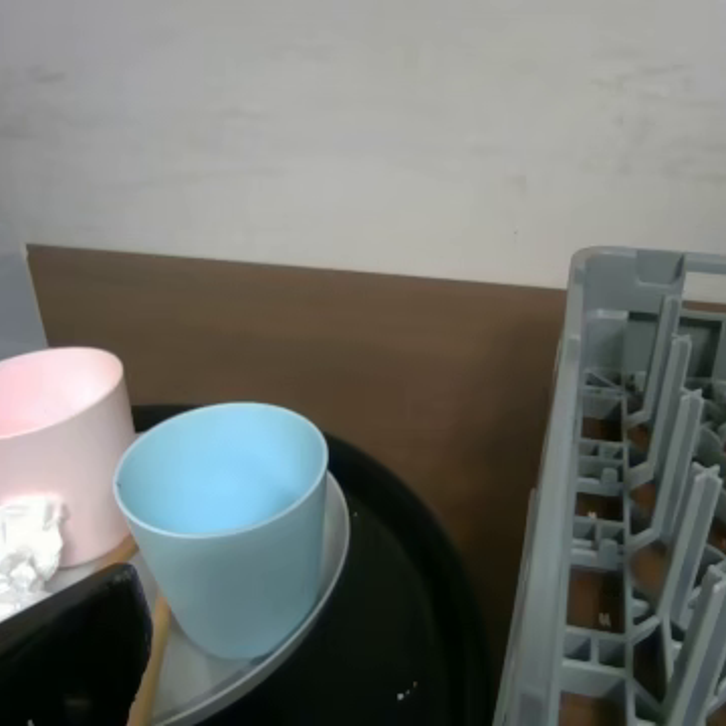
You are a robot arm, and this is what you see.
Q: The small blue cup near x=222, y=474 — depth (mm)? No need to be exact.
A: about 278 millimetres
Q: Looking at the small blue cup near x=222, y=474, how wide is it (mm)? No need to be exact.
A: about 66 millimetres
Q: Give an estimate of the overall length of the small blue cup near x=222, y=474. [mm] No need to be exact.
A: about 97 millimetres
